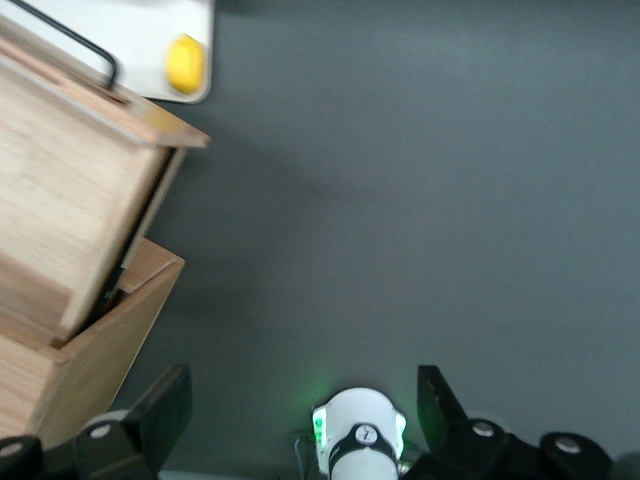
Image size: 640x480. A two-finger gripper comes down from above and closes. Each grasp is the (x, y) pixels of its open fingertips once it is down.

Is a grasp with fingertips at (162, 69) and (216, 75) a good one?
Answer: Yes

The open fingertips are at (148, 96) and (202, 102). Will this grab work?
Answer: No

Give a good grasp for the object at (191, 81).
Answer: [[171, 89], [206, 43]]

